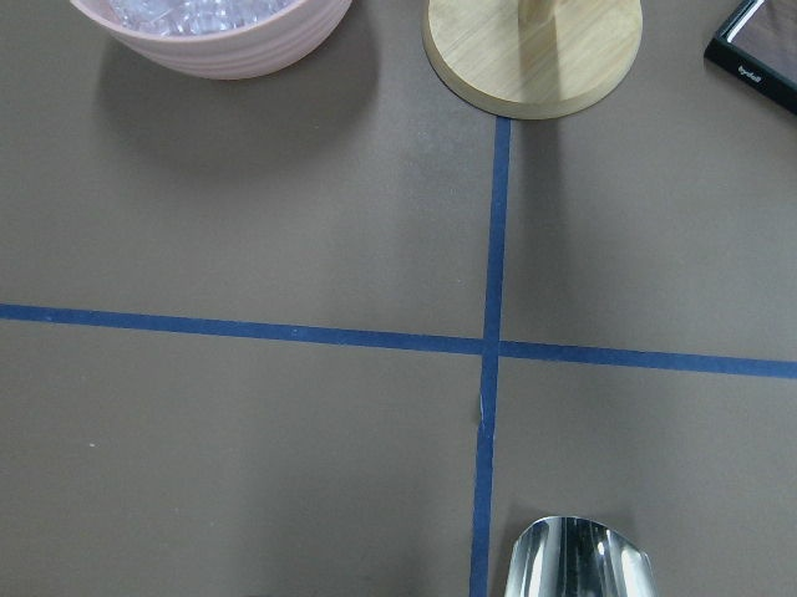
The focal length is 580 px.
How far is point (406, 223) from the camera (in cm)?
37.8
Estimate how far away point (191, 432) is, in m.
0.356
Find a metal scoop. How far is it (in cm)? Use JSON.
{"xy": [565, 556], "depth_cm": 31.4}
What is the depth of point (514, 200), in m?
0.377
